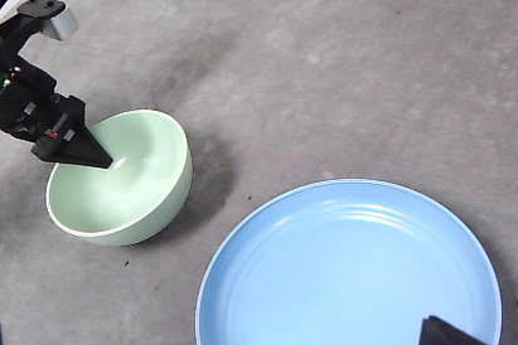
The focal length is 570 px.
The left-right offset of the plate at <319, 290> with respect to the end effector is 78 millimeters right.
Straight-line range from the fingertips to the bowl at <120, 204>: 413 millimeters.
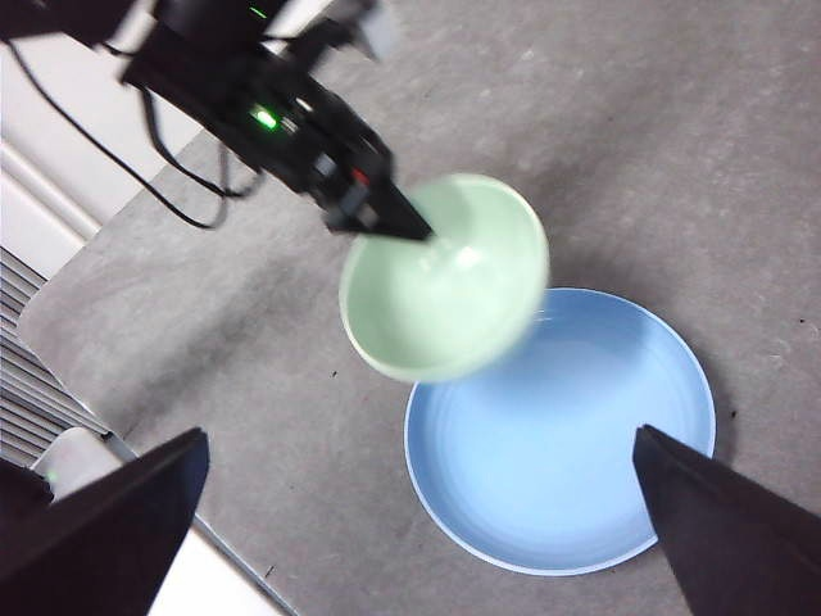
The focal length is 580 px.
The left-right offset of the plate at <520, 445> with respect to the end effector is 67 millimeters right.
